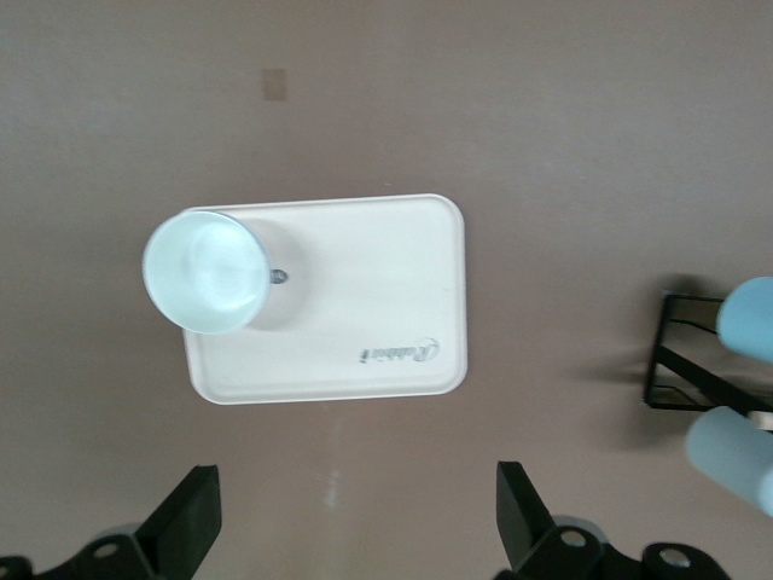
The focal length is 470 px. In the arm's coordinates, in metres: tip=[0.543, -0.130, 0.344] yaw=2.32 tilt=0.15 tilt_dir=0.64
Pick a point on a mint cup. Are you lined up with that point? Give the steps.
Mint cup: pixel (205, 262)
Spot straight below the gripper: (385, 275)
Offset right in the image ≈ -0.190 m
Offset up in the image ≈ 0.018 m
Image right, in the arm's axes = (cos(yaw), sin(yaw)) = (cos(2.32), sin(2.32)) = (-0.681, 0.732)
Image up, in the arm's axes = (-sin(yaw), cos(yaw)) = (-0.732, -0.681)
Move = offset right × image right + offset up × image up = -0.190 × (-0.681, 0.732) + 0.018 × (-0.732, -0.681) = (0.116, -0.151) m
New position = tip + move = (0.543, -0.130) + (0.116, -0.151) = (0.659, -0.281) m
Distance to move = √(0.116² + (-0.151)²) = 0.190 m
Lined up (within 0.02 m)? 0.190 ≥ 0.02, so no
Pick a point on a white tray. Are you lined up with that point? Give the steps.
White tray: pixel (366, 323)
Spot straight below the gripper: (385, 275)
Offset right in the image ≈ -0.023 m
Offset up in the image ≈ -0.054 m
Image right, in the arm's axes = (cos(yaw), sin(yaw)) = (cos(2.32), sin(2.32)) = (-0.681, 0.732)
Image up, in the arm's axes = (-sin(yaw), cos(yaw)) = (-0.732, -0.681)
Move = offset right × image right + offset up × image up = -0.023 × (-0.681, 0.732) + (-0.054) × (-0.732, -0.681) = (0.055, 0.020) m
New position = tip + move = (0.543, -0.130) + (0.055, 0.020) = (0.598, -0.110) m
Distance to move = √(0.055² + 0.020²) = 0.059 m
Lined up (within 0.02 m)? 0.059 ≥ 0.02, so no
